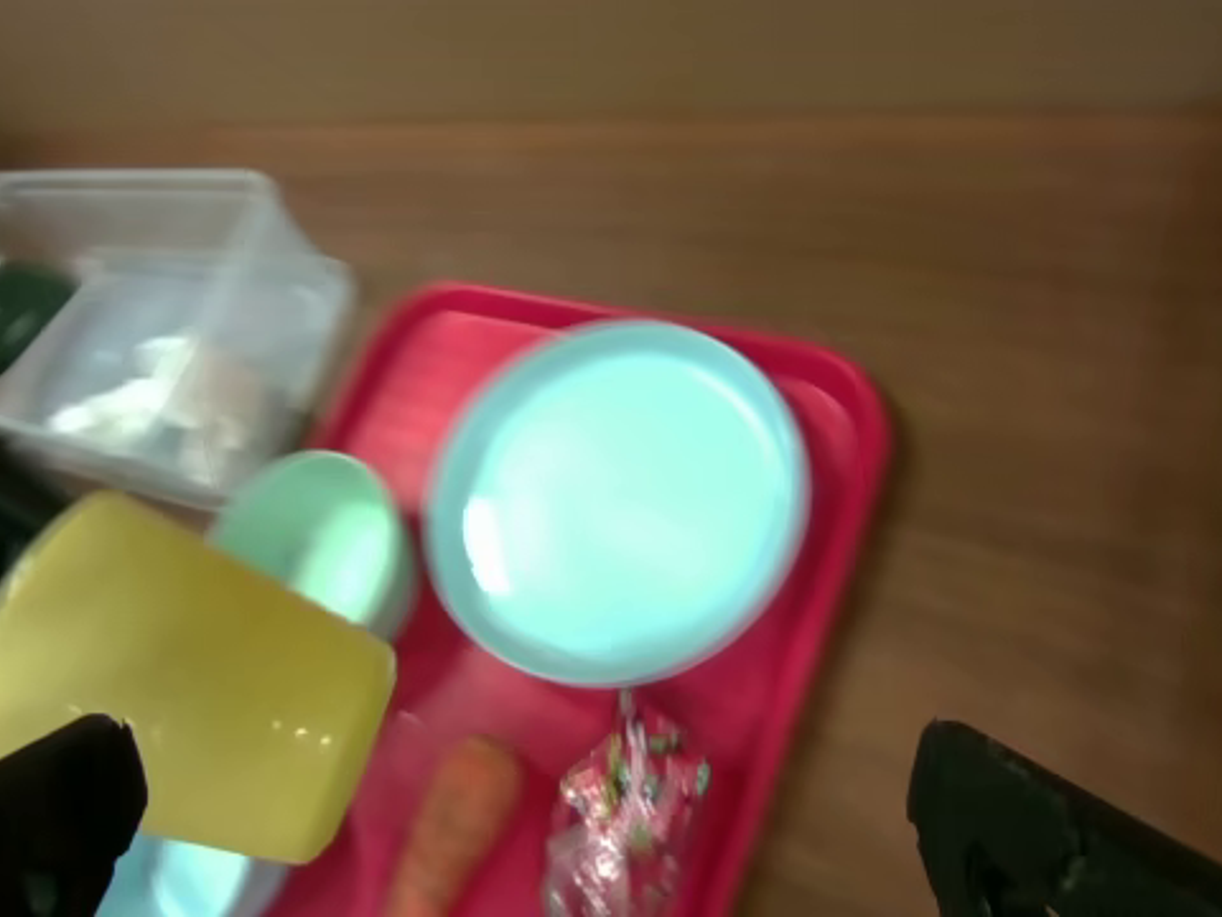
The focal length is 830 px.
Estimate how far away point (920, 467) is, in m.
0.366
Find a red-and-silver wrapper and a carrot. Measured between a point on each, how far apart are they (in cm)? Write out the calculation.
Red-and-silver wrapper: at (635, 790), depth ≈ 33.9 cm
Carrot: at (469, 801), depth ≈ 34.2 cm
Difference in the image plane ≈ 6.8 cm
Depth difference = 34.2 − 33.9 = 0.3 cm
Distance = √(difference in the image plane² + depth difference²) = √(6.8² + 0.3²) = 6.8 cm
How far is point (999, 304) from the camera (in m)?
0.382
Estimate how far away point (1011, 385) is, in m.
0.364
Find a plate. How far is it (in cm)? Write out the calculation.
Position in the image: (622, 482)
Edge pixels: (517, 665), (719, 341)
Apparent span = √((719 − 517)² + (665 − 341)²) = 382 px
Real span ≈ 18.3 cm
Distance = focal length × real span ÷ apparent span = 830 × 18.3 ÷ 382 = 39.8 cm
